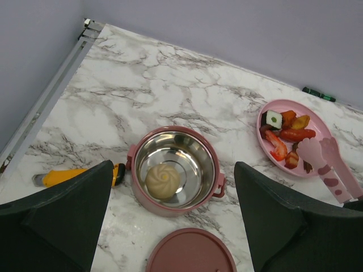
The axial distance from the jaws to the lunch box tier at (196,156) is 0.162 m.
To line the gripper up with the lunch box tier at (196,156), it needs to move 0.030 m right.
